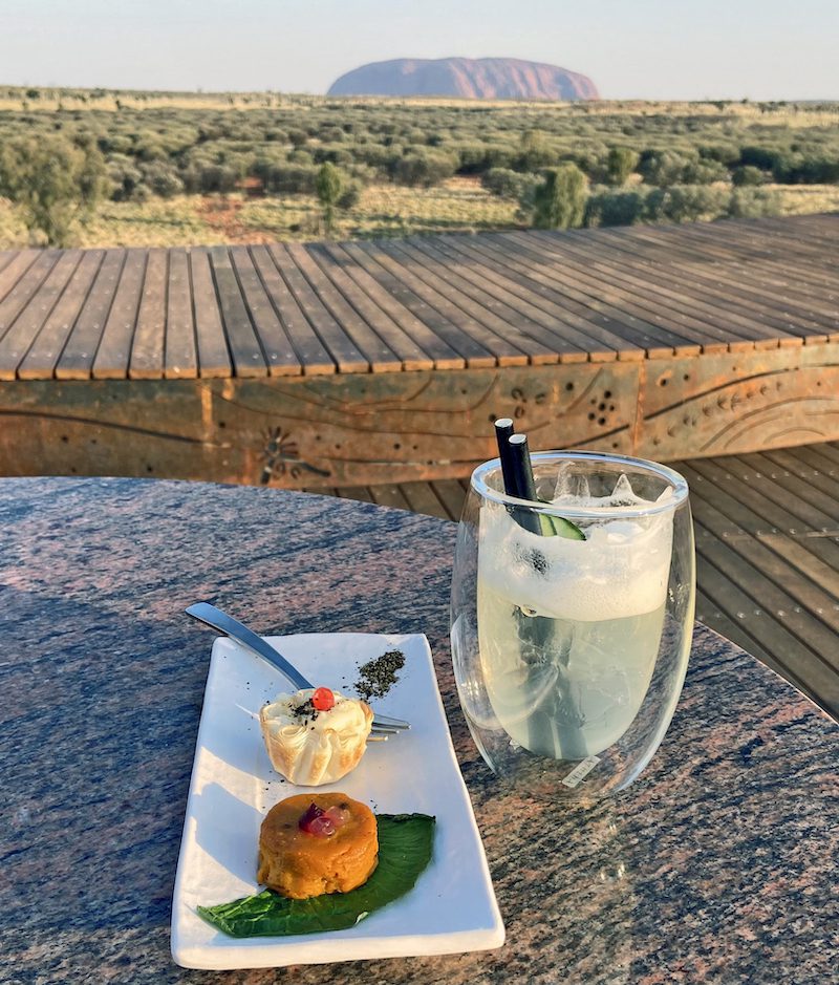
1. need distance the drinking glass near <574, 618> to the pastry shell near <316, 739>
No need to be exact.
about 11 centimetres
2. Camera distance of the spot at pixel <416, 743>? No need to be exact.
about 58 centimetres
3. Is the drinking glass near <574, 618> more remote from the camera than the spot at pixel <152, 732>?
no
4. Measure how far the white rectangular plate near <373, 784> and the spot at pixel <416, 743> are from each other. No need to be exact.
about 3 centimetres
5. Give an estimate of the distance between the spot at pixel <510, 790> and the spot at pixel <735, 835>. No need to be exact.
about 9 centimetres
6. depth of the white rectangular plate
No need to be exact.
about 56 centimetres
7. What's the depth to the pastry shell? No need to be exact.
about 55 centimetres
